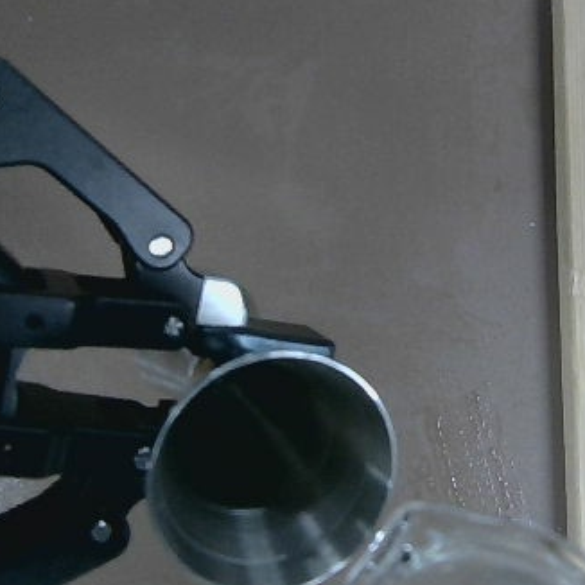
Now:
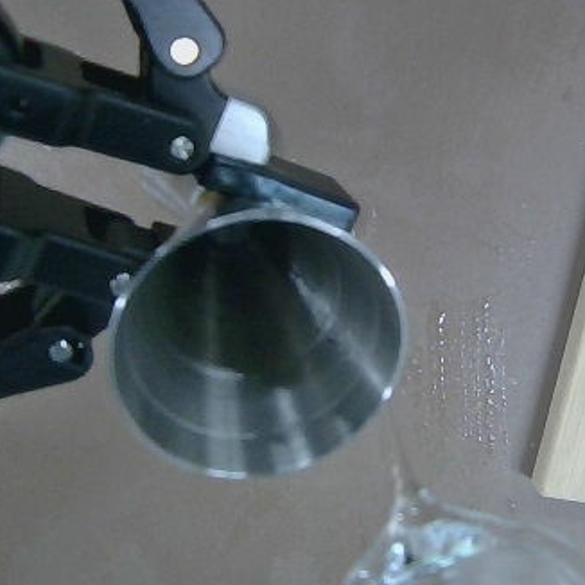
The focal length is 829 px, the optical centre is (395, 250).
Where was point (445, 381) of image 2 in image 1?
[458, 483]
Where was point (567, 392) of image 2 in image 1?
[577, 463]
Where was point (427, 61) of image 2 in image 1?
[365, 187]
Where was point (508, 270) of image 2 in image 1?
[489, 359]
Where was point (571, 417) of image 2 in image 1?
out of view
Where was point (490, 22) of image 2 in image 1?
[412, 139]
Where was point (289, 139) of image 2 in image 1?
[255, 286]
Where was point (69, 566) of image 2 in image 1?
out of view
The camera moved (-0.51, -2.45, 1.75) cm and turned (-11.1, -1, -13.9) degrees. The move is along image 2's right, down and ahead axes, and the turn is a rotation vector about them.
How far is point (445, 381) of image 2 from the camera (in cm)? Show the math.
In image 1: (458, 483)
Lens distortion: small
Without the rotation = (458, 483) rotated by (11.1, 1, 13.9) degrees = (433, 328)
Shift in y = 328 − 381 = -53 px
Pixels from centre = 328 − 250 = 78 px
Depth = (focal length × move down − pixels from centre × move ahead) ÷ shift = (829 × (-2.45) − 78 × 1.75) ÷ (-53) = (-2031.05 − 136.5) ÷ (-53) = -2167.55 ÷ (-53) = 40.9 cm
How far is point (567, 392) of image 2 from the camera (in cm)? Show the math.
In image 1: (577, 463)
Lens distortion: small
Without the rotation = (577, 463) rotated by (11.1, 1, 13.9) degrees = (550, 337)
Shift in y = 337 − 392 = -55 px
Pixels from centre = 337 − 250 = 87 px
Depth = (focal length × move down − pixels from centre × move ahead) ÷ shift = (829 × (-2.45) − 87 × 1.75) ÷ (-55) = (-2031.05 − 152.25) ÷ (-55) = -2183.3 ÷ (-55) = 39.7 cm
